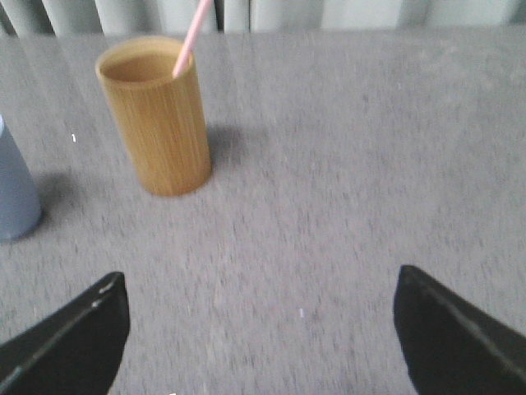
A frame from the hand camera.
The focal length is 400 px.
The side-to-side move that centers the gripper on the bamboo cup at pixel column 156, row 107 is 9.0 cm to the left.
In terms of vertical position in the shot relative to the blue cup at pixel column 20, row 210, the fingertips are further down.
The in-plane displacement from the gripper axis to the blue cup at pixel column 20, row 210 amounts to 21.9 cm to the left and 7.6 cm down.
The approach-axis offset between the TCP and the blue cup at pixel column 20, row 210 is 23.6 cm.
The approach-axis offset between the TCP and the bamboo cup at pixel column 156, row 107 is 23.8 cm.
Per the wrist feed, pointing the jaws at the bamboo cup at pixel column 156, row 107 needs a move up.
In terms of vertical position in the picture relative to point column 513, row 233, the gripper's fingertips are further down.
